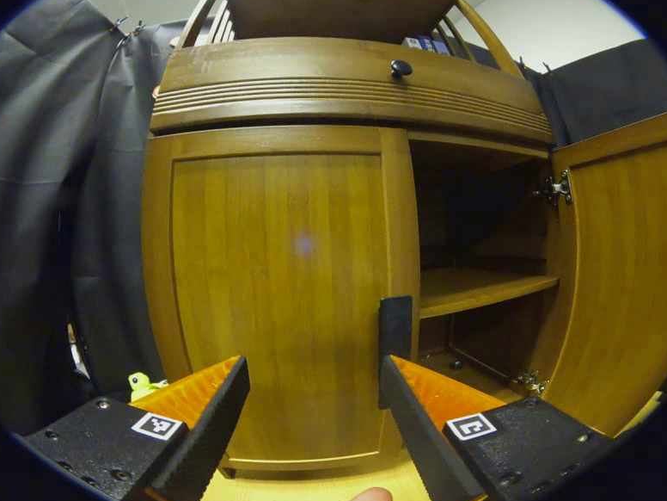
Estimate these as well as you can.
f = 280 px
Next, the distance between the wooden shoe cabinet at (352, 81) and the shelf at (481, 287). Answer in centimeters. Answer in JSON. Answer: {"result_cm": 32.3}
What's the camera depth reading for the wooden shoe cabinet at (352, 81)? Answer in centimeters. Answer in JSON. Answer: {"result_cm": 22.7}
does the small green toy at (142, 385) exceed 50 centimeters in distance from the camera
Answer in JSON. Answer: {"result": false}
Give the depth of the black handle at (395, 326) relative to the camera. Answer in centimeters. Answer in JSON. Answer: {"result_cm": 20.9}
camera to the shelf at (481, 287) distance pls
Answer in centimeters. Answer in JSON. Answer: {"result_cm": 32.9}
